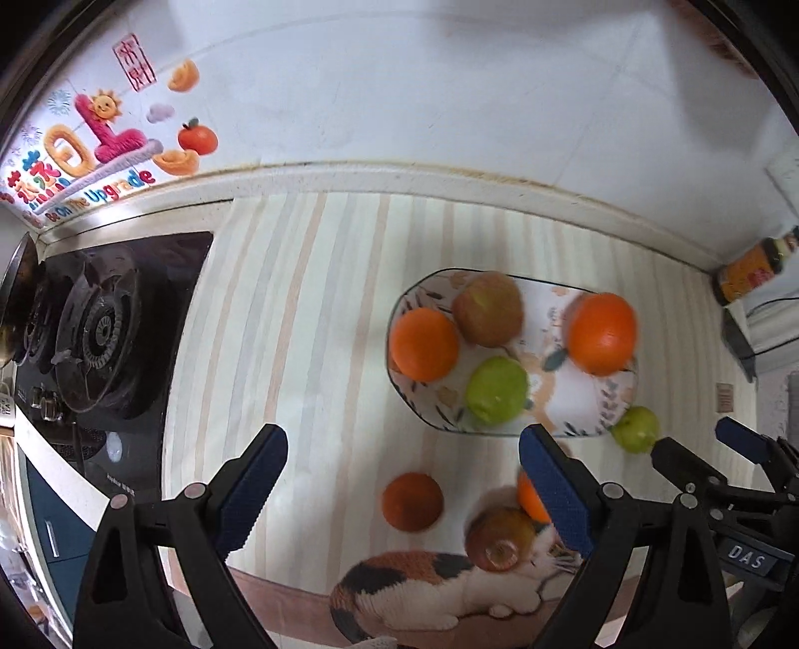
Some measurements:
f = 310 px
<question>If the green apple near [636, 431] got shoved away from the orange near [423, 341], would it move to the right from the camera's view?</question>
<answer>yes</answer>
<question>To reach the orange near [423, 341] starting at the green apple, which would be the wrong way to move in the image, left or right?</question>
<answer>right</answer>
